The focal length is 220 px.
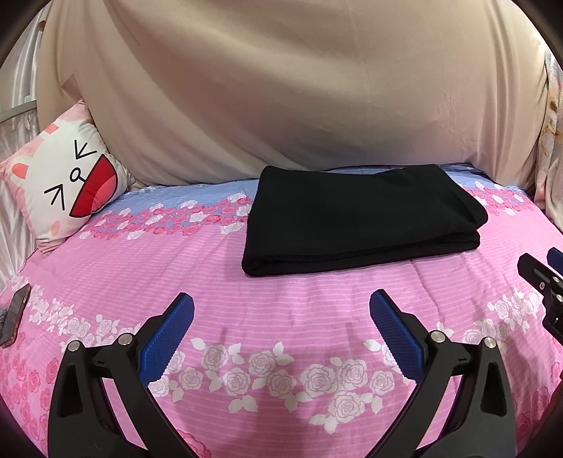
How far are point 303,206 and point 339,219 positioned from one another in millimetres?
51

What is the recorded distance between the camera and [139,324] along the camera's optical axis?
0.172 meters

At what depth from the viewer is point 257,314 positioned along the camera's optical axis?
0.184m

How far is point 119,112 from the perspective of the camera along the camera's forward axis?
0.356 meters

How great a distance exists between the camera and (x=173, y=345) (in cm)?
8.2

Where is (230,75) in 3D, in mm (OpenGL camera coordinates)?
(-82, 250, -284)

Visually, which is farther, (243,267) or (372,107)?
(372,107)

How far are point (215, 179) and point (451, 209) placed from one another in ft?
1.538

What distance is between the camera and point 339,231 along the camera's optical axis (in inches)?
9.04

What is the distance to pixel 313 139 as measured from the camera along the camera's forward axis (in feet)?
1.221

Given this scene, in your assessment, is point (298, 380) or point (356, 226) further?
point (356, 226)

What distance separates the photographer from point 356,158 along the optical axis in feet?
1.325

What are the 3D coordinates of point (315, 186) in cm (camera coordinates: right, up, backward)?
(5.1, 6.1, -30.9)

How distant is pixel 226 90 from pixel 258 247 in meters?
0.279

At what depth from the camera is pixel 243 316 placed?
0.601 ft

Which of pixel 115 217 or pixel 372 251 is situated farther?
pixel 115 217

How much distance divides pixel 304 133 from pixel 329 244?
0.237 m
